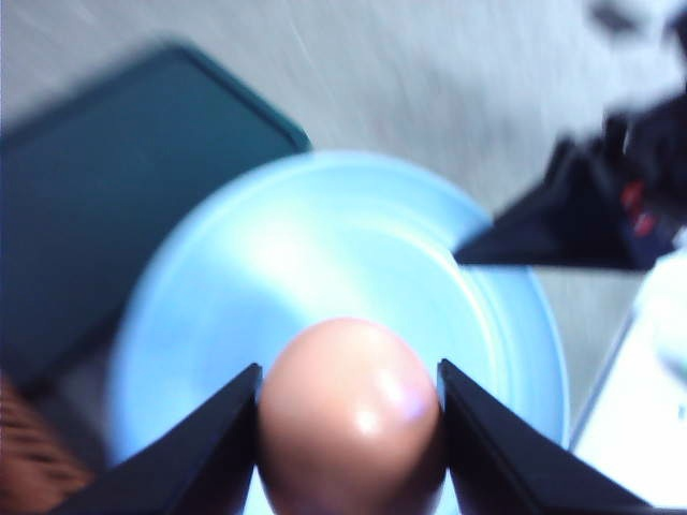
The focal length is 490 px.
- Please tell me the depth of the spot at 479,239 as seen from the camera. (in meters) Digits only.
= 0.249
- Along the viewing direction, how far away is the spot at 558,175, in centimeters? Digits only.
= 24.5
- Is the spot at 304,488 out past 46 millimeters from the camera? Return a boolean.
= true
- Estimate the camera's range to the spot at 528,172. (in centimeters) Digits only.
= 43.9
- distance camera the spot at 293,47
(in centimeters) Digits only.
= 44.0
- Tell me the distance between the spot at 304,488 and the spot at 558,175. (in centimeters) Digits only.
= 20.6
